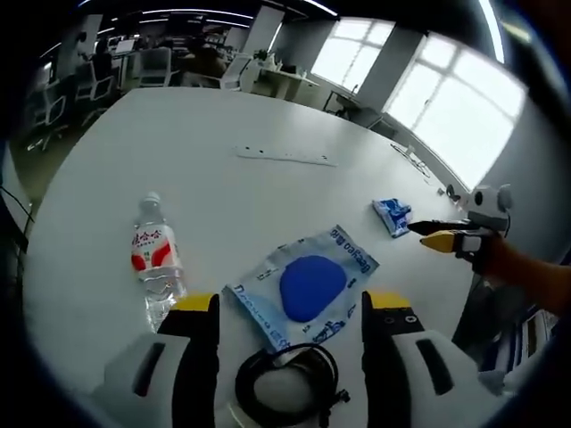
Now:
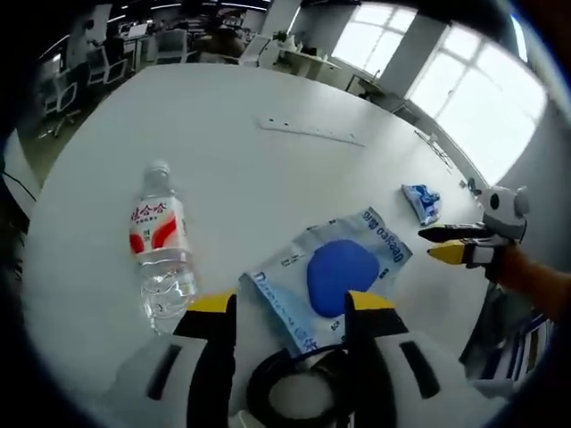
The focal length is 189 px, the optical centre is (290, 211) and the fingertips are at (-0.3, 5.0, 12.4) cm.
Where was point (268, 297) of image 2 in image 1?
[246, 305]
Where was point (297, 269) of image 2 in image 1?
[271, 282]
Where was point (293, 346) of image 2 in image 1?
[269, 345]
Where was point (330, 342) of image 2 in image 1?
[302, 343]
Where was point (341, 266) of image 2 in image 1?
[310, 278]
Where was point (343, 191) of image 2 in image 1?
[313, 211]
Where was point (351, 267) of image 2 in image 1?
[320, 279]
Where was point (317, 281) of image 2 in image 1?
[288, 291]
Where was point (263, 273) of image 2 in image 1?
[242, 285]
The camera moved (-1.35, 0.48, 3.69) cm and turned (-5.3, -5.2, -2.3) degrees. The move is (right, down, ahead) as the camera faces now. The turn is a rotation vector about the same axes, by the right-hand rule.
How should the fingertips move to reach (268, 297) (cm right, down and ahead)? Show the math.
Match in image 1: (246, 305)
Lens distortion: too large to triangulate
Estimated depth ≈ 15.1 cm
Right of the camera ≈ -1.9 cm
Down from the camera ≈ 7.4 cm
From the fingertips = (right, down, depth) − fingertips = (-1.9, 7.4, 15.1) − (-0.3, 5.0, 12.4) = (-1.6, 2.4, 2.7) cm
Would closing now pinch that exact spot? no
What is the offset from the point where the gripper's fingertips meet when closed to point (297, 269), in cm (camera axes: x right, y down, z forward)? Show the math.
Match in image 1: (271, 282)
Lens distortion: too large to triangulate
Estimated depth ≈ 18.3 cm
Right of the camera ≈ 0.7 cm
Down from the camera ≈ 5.8 cm
From the fingertips = (right, down, depth) − fingertips = (0.7, 5.8, 18.3) − (-0.3, 5.0, 12.4) = (1.0, 0.8, 5.9) cm
Would closing now pinch that exact spot? no
